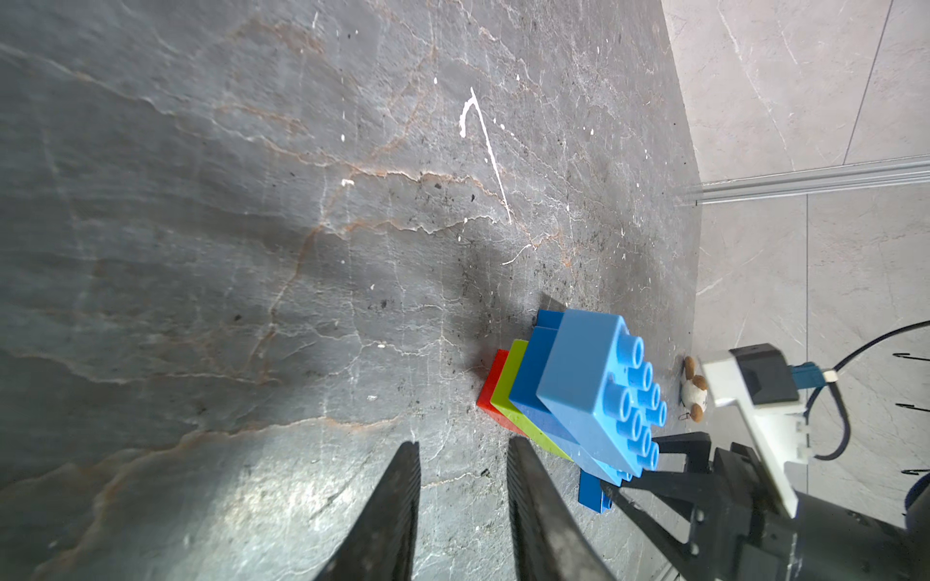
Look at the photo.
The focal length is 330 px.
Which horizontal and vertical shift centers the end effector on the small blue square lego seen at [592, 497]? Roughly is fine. 10 centimetres to the right, 18 centimetres down
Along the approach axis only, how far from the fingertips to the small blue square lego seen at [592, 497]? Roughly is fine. 10 centimetres
